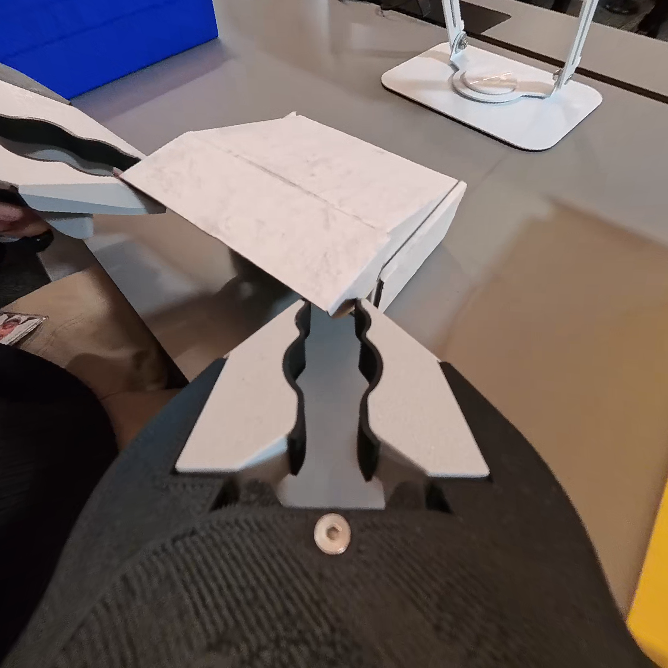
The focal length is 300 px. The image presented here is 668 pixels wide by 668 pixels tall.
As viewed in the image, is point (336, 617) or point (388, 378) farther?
point (388, 378)

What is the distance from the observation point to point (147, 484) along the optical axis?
0.061m

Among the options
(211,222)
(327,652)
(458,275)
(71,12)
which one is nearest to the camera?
(327,652)

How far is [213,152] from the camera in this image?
17.4 cm

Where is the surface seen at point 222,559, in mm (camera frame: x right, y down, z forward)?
(-17, 35, 48)

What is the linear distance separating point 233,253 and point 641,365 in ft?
0.995

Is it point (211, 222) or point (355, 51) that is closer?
point (211, 222)

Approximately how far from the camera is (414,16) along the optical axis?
1.537ft

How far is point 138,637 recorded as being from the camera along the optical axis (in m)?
0.041

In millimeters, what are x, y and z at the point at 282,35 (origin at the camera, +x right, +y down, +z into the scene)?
(-77, -452, 441)

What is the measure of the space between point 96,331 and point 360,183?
12.06 inches

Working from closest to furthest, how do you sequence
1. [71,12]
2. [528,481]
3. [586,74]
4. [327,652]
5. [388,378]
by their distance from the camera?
1. [327,652]
2. [528,481]
3. [388,378]
4. [71,12]
5. [586,74]

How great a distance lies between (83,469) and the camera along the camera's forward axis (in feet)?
0.685

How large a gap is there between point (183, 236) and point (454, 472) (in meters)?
0.271

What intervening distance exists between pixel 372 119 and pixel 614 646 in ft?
1.349

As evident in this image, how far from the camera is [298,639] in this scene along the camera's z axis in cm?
4.1

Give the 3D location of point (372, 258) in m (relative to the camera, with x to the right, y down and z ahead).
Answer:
(0.018, -0.035, 0.138)

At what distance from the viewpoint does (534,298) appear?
0.733 feet

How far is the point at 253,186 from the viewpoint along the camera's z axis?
0.525 ft

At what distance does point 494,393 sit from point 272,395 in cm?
16.2

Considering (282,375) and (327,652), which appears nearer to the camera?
(327,652)

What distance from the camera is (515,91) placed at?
13.54 inches

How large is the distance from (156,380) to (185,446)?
11.34 inches
